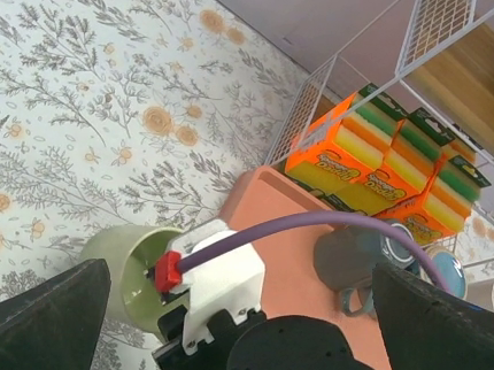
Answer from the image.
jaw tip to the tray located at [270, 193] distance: 44.8 cm
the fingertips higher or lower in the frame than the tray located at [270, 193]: lower
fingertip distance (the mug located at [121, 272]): 20.9 cm
